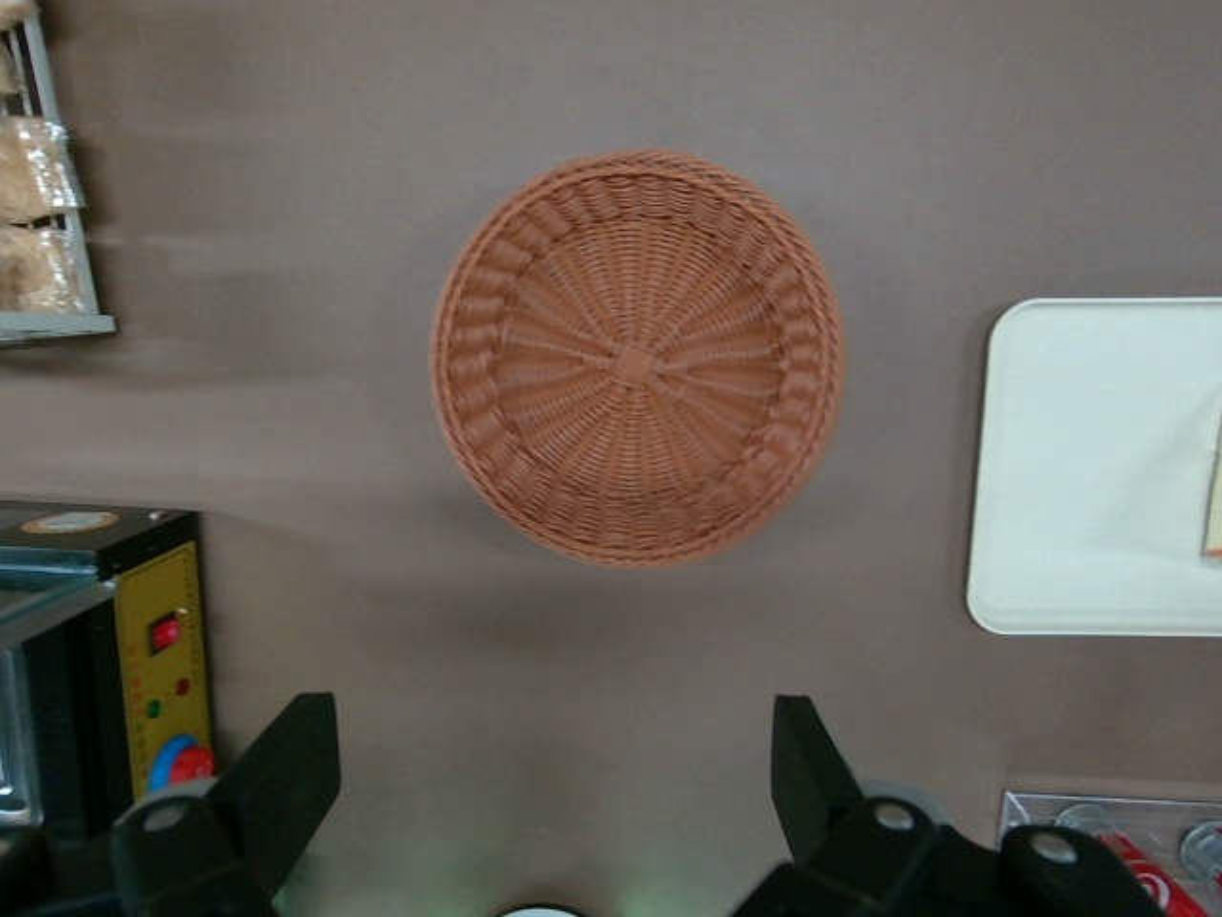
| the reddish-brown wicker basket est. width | 29.0cm. |
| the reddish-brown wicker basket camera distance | 56.4cm. |
